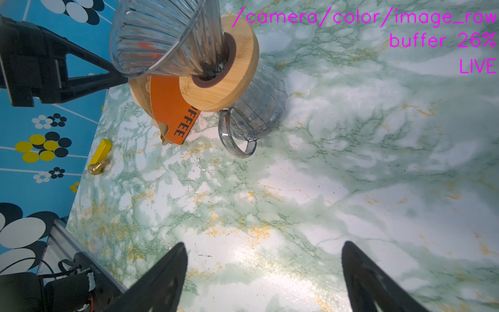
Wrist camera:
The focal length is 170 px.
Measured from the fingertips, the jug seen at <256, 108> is 153 mm away.
